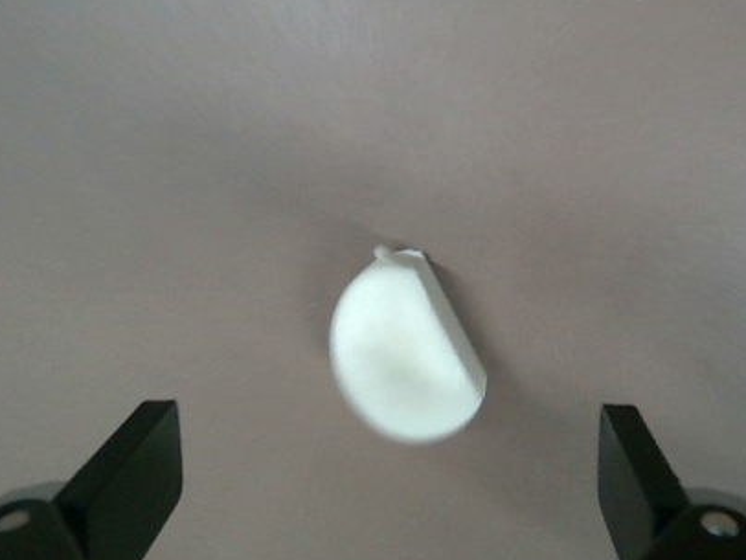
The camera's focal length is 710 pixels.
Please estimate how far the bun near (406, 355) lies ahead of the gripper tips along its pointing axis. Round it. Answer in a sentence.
The remaining forward travel before the fingers are even with the bun near (406, 355) is 8 cm.
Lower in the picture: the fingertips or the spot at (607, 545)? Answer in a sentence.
The spot at (607, 545) is lower in the picture.
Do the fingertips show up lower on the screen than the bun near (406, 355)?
Yes.
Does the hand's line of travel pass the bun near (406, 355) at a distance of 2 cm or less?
Yes.
